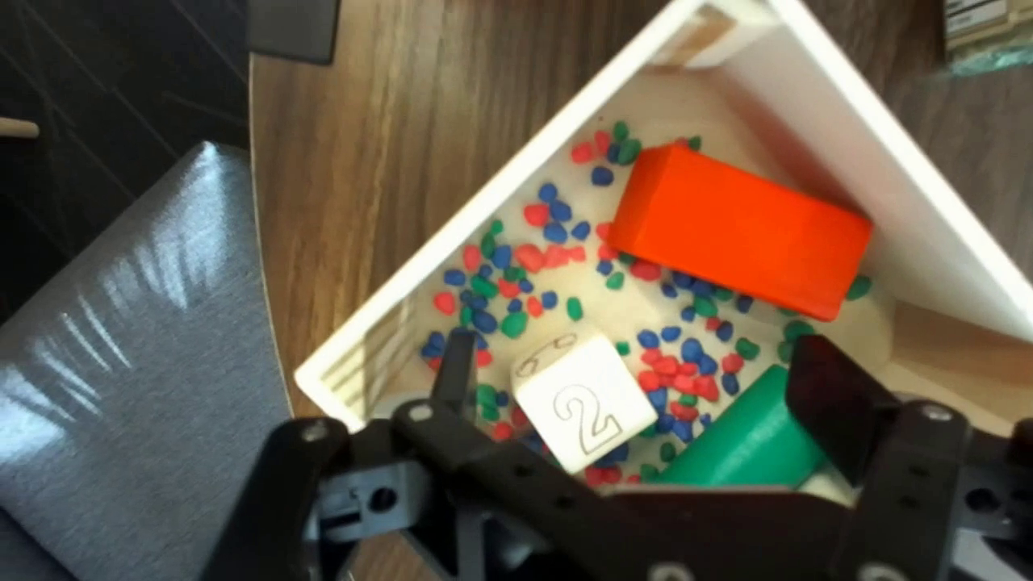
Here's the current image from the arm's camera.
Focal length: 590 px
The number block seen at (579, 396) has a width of 3.1 cm.
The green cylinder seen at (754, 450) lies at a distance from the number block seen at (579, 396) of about 5.6 cm.
